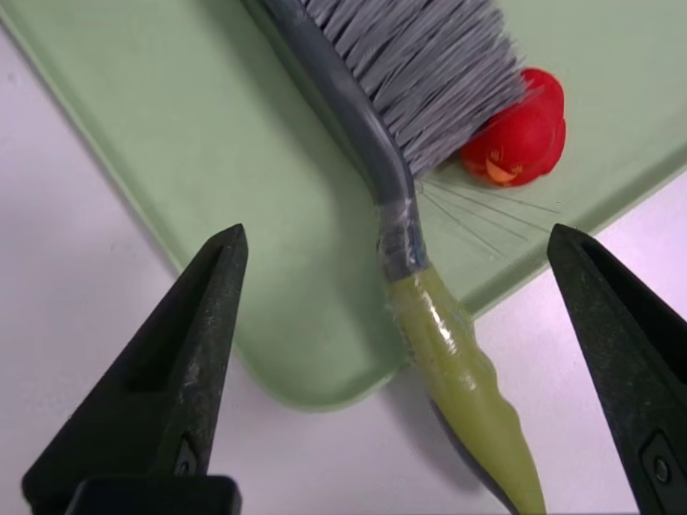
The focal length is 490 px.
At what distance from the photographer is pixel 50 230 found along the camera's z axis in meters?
0.215

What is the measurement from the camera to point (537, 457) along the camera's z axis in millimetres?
223

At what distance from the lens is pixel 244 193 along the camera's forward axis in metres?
0.218

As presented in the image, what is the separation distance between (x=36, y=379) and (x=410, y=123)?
0.640 ft

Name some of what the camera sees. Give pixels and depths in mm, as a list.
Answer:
- brush (405, 83): 190 mm
- red duck (517, 137): 188 mm

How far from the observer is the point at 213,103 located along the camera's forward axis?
0.217m

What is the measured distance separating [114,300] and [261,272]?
6.6 centimetres

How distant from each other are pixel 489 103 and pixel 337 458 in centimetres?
16.7

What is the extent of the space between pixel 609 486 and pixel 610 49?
0.207 meters

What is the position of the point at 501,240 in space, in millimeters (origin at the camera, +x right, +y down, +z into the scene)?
(74, -8, 222)

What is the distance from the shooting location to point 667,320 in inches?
3.36

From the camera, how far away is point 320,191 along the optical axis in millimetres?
219

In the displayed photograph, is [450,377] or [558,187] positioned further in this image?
[558,187]

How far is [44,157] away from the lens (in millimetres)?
215

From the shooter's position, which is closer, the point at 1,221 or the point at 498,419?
the point at 498,419

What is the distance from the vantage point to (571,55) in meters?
0.223

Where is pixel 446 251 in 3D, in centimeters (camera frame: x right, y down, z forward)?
(4.7, -0.3, 22.1)

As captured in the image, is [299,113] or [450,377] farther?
[299,113]
